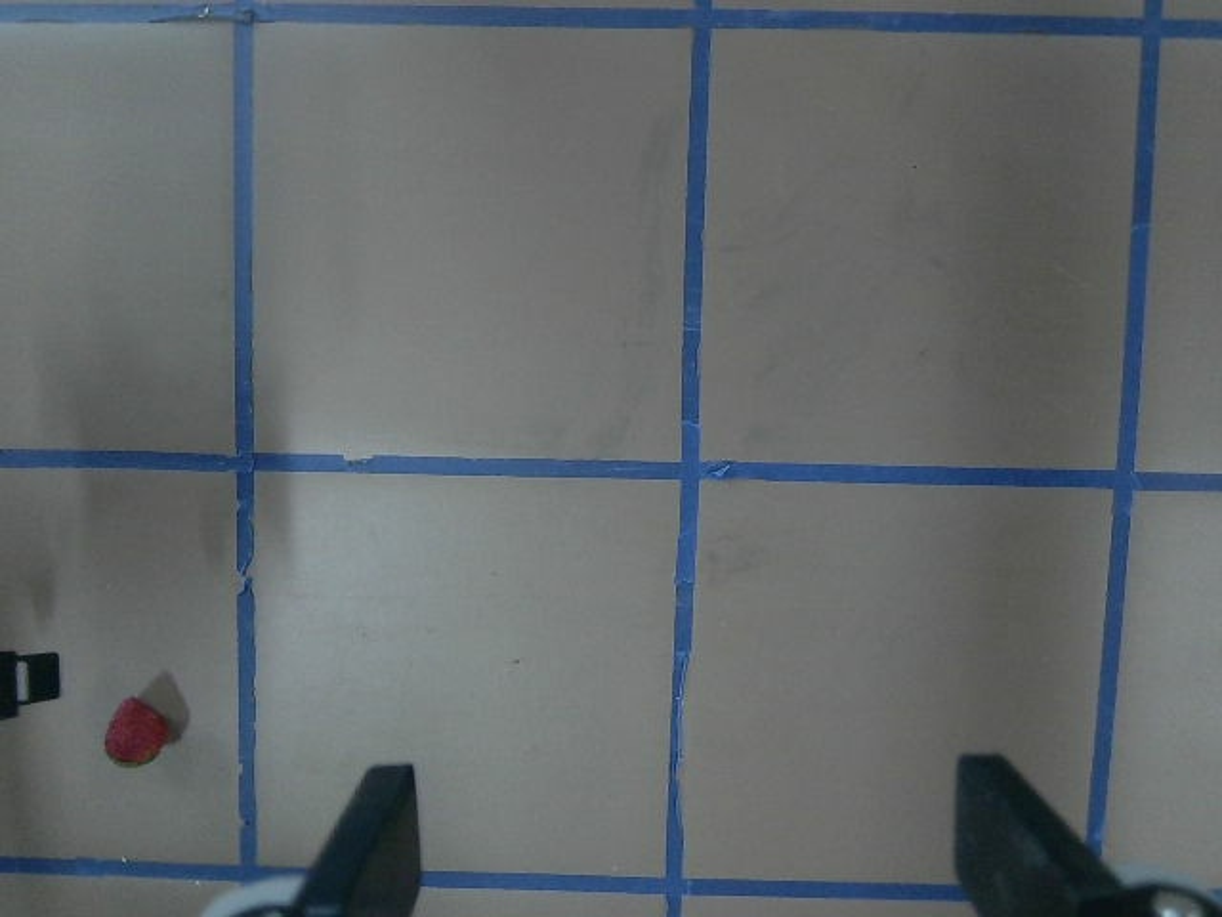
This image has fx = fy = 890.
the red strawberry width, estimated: 0.030 m
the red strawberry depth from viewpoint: 0.470 m
